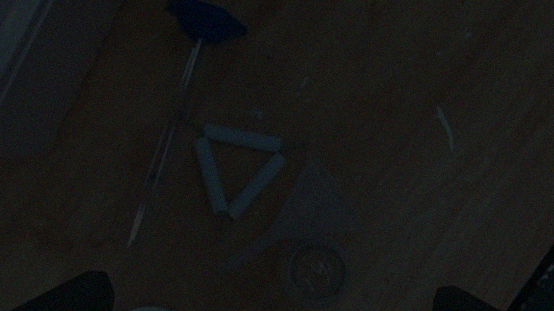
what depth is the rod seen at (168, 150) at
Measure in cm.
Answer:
39.5 cm
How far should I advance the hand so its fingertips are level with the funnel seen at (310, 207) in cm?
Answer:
17.1 cm
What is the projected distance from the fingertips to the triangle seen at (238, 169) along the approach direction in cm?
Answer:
19.9 cm
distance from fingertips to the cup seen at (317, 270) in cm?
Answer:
24.1 cm
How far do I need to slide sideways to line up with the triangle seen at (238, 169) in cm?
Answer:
2.7 cm to the left
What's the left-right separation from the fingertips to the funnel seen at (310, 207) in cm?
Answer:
2.4 cm to the right
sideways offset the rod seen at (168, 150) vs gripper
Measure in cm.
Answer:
7.6 cm to the left
